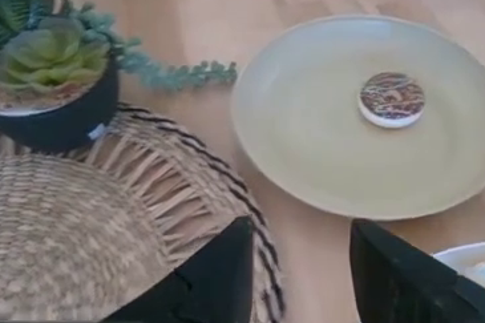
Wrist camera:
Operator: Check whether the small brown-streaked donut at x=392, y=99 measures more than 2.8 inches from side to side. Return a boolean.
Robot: false
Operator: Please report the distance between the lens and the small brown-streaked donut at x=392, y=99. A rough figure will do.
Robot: roughly 32 centimeters
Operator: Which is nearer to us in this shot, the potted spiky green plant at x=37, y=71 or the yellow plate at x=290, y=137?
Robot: the potted spiky green plant
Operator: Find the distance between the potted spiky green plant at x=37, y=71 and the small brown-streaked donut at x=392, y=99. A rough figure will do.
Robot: roughly 24 centimeters
